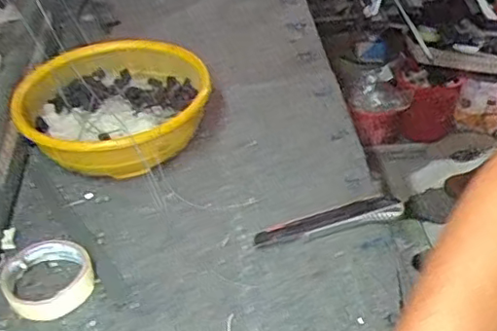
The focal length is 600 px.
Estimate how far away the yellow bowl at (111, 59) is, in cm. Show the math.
Edge pixels: (9, 108), (205, 108)
Real size ~ 22.9 cm
Size in pixels = 205 - 9 = 196 px
Depth = focal length * real size / size in pixels = 600 * 22.9 / 196 = 70.1 cm
